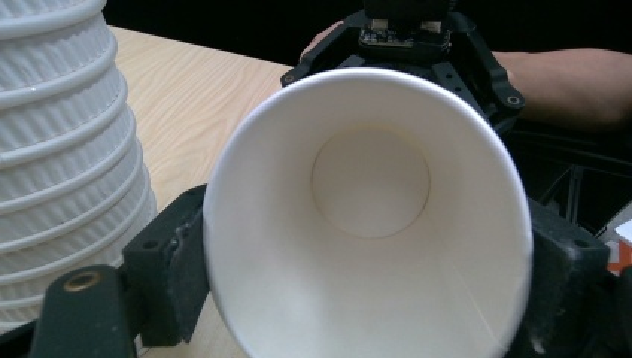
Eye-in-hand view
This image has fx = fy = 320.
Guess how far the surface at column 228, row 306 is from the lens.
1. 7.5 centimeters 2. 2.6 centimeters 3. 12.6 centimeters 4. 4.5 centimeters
1
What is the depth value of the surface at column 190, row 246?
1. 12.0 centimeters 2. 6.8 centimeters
2
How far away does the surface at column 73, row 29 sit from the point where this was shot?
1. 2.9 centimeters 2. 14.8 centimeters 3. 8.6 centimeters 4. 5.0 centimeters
3
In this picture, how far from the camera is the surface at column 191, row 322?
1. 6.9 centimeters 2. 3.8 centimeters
1
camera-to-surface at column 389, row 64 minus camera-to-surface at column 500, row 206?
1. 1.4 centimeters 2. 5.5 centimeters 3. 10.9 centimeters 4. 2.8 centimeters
3
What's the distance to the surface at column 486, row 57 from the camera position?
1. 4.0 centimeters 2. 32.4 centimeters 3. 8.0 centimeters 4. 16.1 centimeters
4
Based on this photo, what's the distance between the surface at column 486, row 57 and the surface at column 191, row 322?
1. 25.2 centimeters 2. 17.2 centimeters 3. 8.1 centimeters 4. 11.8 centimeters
2
